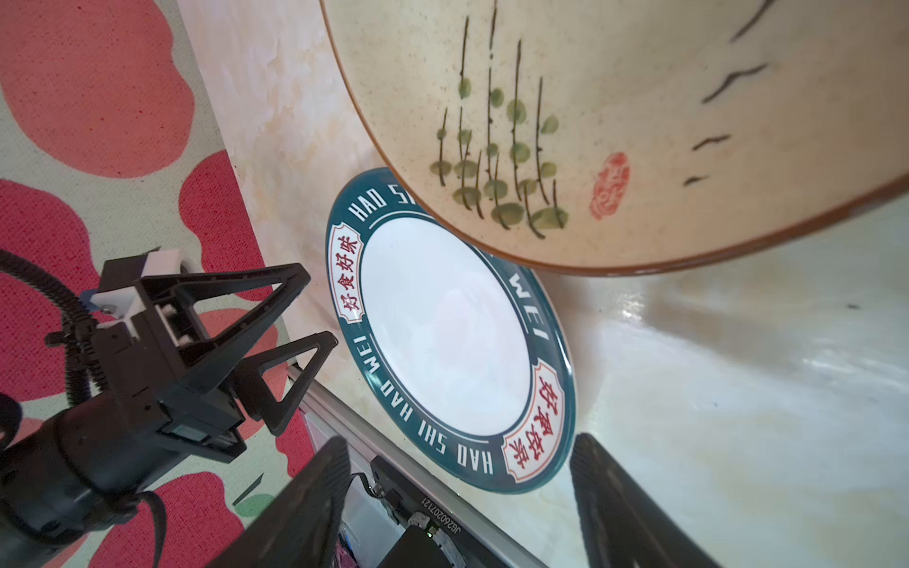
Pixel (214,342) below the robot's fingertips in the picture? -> no
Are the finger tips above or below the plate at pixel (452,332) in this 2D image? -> below
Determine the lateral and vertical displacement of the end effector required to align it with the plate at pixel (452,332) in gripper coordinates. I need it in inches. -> left: 0.1 inches, down: 0.9 inches
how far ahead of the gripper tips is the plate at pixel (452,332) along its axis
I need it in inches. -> roughly 3.4 inches
